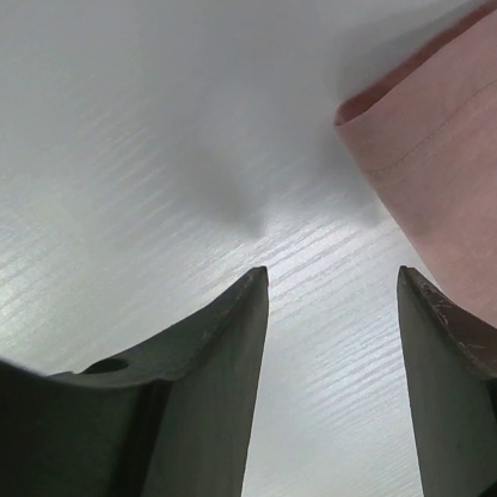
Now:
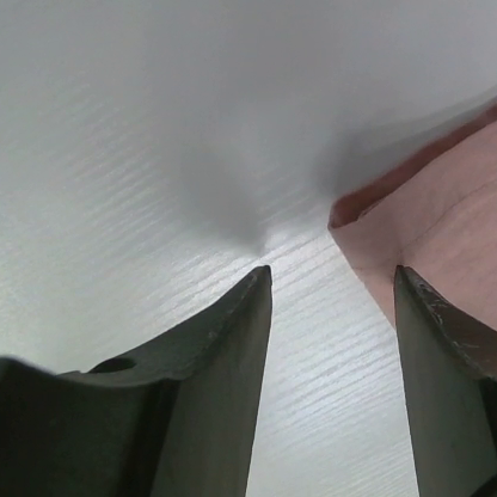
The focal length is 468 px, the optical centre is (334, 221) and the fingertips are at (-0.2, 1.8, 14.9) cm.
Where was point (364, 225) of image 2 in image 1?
[370, 118]
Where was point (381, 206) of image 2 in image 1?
[388, 97]
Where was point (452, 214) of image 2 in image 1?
[466, 110]
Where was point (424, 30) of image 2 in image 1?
out of view
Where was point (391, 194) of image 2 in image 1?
[398, 84]
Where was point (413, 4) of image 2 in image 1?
out of view
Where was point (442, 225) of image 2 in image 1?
[456, 122]
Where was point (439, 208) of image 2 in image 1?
[451, 103]
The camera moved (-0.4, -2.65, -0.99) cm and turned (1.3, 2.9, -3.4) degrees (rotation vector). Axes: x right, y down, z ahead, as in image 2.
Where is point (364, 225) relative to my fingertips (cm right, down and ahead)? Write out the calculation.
Same point in image 1: (370, 118)
Lens distortion: small
Without the rotation = (370, 118) rotated by (-1.3, -2.9, 3.4) degrees = (352, 131)
Parallax in y = 131 - 225 = -94 px
Pixels from centre = 131 - 221 = -90 px
Depth = (focal length × move down - pixels from centre × move ahead) / parallax = (468 × (-2.65) - (-90) × (-0.99)) / (-94) = (-1240.2 - 89.1) / (-94) = -1329.3 / (-94) = 14.1 cm
Right of the camera = (x - centre x) × depth / focal length = (364 - 334) × 14.1 / 468 = 0.9 cm
Down from the camera = (y - centre y) × depth / focal length = (225 - 221) × 14.1 / 468 = 0.1 cm
From the fingertips = (right, down, depth) - fingertips = (0.9, 0.1, 14.1) - (-0.2, 1.8, 14.9) = (1.1, -1.7, -0.8) cm
Between the fingers? maybe
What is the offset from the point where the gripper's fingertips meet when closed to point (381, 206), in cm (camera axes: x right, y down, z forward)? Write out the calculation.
Same point in image 1: (388, 97)
Lens distortion: small
Without the rotation = (388, 97) rotated by (-1.3, -2.9, 3.4) degrees = (371, 112)
Parallax in y = 112 - 206 = -94 px
Pixels from centre = 112 - 221 = -109 px
Depth = (focal length × move down - pixels from centre × move ahead) / parallax = (468 × (-2.65) - (-109) × (-0.99)) / (-94) = (-1240.2 - 107.91) / (-94) = -1348.11 / (-94) = 14.3 cm
Right of the camera = (x - centre x) × depth / focal length = (381 - 334) × 14.3 / 468 = 1.4 cm
Down from the camera = (y - centre y) × depth / focal length = (206 - 221) × 14.3 / 468 = -0.5 cm
From the fingertips = (right, down, depth) - fingertips = (1.4, -0.5, 14.3) - (-0.2, 1.8, 14.9) = (1.6, -2.3, -0.6) cm
Between the fingers? no
